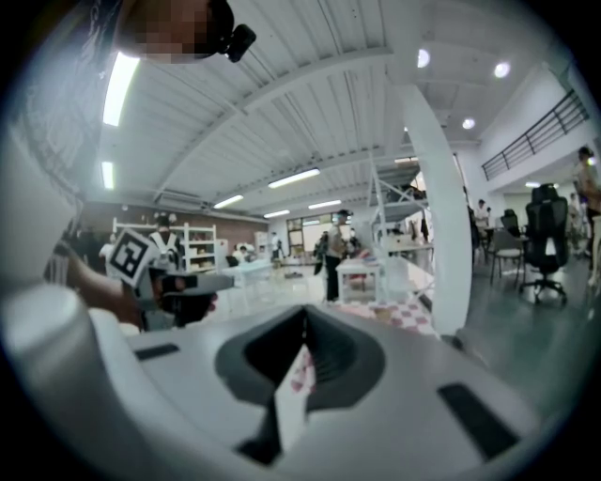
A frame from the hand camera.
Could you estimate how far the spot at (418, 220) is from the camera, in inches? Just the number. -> 195.9
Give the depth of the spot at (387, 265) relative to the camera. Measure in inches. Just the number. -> 46.3
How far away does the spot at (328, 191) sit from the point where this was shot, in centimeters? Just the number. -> 474.8
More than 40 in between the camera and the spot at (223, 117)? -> Yes.
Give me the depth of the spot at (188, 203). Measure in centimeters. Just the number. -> 356.3
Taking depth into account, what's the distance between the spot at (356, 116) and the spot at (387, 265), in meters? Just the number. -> 2.105
